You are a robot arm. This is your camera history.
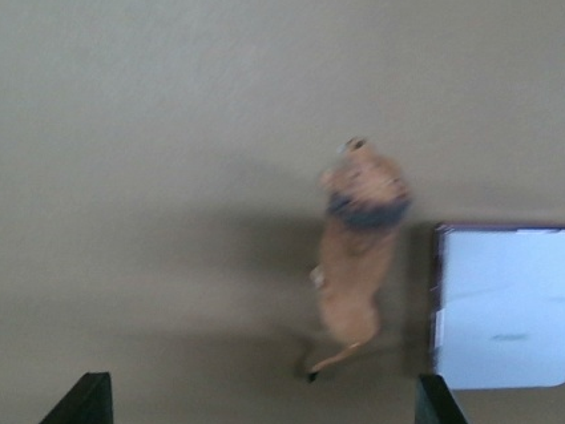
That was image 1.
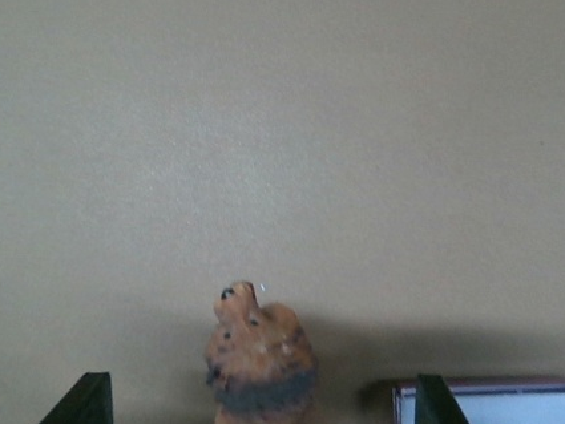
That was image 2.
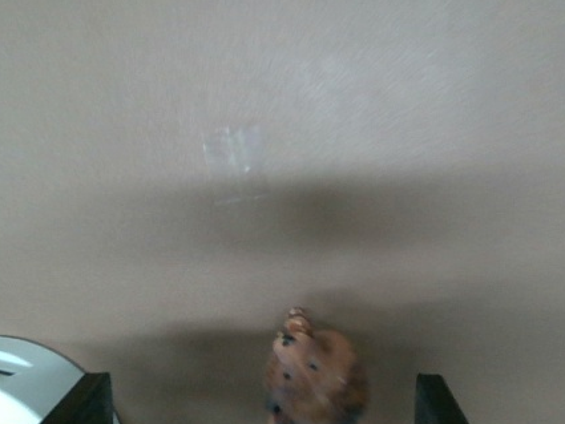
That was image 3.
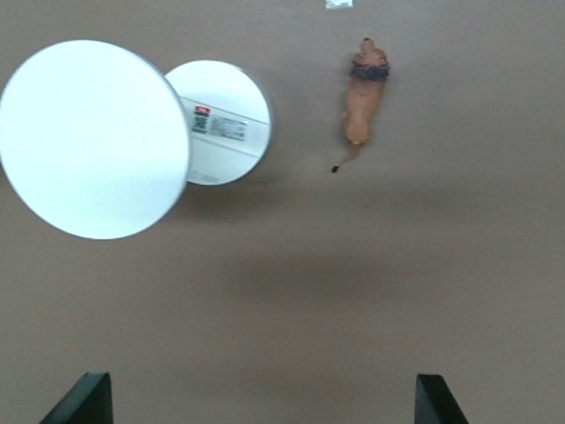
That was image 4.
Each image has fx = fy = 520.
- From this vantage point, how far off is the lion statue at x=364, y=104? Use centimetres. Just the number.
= 45.1
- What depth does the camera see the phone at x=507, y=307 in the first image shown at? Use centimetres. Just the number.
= 26.3
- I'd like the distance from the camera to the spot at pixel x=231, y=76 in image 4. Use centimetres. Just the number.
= 46.7
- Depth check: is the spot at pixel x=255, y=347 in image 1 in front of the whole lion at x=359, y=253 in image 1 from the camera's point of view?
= No.
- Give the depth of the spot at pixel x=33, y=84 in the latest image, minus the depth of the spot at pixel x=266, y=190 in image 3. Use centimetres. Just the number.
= 8.7
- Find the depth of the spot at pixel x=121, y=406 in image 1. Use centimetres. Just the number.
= 28.1
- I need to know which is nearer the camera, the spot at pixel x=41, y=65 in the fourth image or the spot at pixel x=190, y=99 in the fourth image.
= spot at pixel x=41, y=65 in the fourth image
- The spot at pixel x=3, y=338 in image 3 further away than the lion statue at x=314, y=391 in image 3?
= Yes.
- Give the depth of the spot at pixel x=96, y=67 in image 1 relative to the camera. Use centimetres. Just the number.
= 25.5
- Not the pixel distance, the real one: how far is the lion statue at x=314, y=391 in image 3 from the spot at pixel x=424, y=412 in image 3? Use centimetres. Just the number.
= 4.0
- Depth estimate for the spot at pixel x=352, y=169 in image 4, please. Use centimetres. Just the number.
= 51.5
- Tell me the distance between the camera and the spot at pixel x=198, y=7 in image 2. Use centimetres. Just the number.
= 22.3
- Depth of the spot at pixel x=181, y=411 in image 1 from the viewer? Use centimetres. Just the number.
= 28.2
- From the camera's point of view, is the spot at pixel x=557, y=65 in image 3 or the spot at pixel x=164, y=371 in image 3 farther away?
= spot at pixel x=164, y=371 in image 3
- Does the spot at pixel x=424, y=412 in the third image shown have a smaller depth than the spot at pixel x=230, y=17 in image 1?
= Yes.
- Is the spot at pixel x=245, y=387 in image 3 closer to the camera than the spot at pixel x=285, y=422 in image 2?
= No.
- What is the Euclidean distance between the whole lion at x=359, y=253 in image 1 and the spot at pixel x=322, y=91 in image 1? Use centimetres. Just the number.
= 9.2
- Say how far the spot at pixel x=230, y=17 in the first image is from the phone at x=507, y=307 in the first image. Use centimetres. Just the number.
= 20.4
